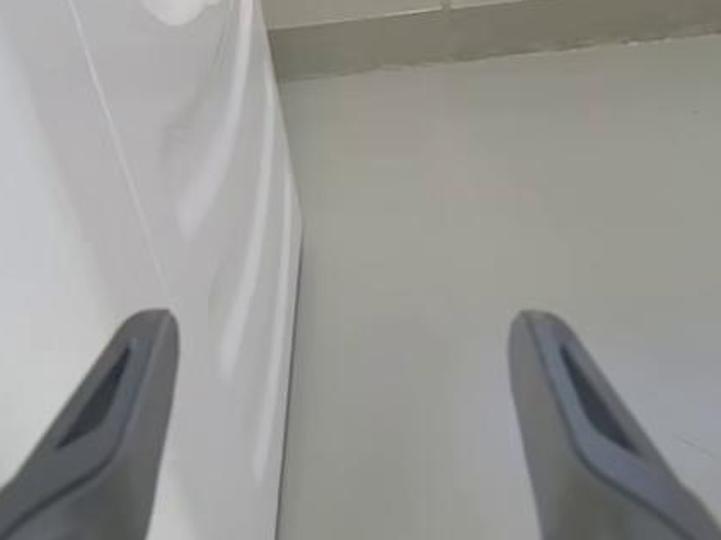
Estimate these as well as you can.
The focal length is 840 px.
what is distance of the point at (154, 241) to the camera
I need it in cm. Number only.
32.2

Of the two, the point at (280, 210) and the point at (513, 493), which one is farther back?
point at (280, 210)

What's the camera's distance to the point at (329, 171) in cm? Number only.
83.5

